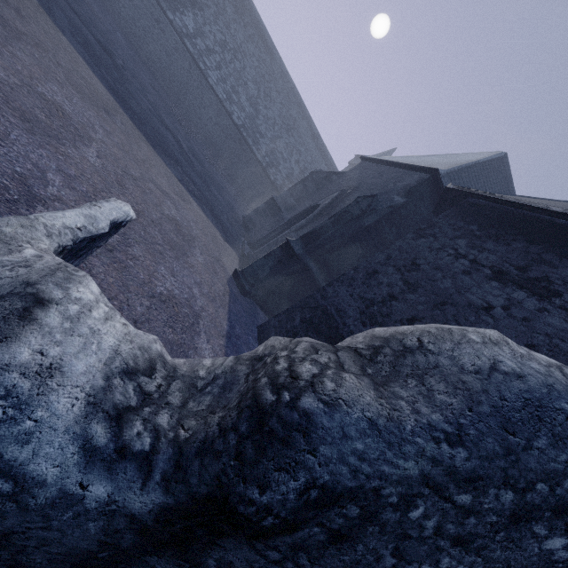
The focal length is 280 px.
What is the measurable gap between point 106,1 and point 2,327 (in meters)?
26.0

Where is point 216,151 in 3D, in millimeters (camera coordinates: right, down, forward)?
(-5095, -10088, 21594)

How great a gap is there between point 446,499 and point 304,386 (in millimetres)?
703

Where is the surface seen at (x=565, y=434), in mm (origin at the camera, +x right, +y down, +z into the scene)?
(1138, 608, 1147)

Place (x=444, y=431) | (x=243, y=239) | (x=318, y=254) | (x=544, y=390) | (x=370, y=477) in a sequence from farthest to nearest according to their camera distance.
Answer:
(x=243, y=239) → (x=318, y=254) → (x=544, y=390) → (x=444, y=431) → (x=370, y=477)

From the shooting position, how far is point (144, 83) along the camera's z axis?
14695 millimetres

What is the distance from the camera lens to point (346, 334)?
6.68m

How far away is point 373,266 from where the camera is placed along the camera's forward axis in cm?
815

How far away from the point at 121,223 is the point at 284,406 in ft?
7.48

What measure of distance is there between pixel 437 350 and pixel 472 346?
0.17m

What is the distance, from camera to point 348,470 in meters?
1.01

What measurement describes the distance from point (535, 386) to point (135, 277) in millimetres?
5366

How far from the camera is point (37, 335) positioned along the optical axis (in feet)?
3.27

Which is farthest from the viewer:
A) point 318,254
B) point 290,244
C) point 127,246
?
point 318,254

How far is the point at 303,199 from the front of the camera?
15.8 metres

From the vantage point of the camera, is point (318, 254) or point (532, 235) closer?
point (532, 235)

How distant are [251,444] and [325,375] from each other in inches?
15.5

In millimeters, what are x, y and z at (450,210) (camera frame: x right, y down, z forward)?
(4747, -2089, 8102)

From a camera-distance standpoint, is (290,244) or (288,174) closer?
(290,244)

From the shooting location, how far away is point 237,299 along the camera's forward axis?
9070 millimetres

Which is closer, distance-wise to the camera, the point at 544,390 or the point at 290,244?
the point at 544,390

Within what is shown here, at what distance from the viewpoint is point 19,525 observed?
89 cm

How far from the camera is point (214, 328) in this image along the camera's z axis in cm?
660
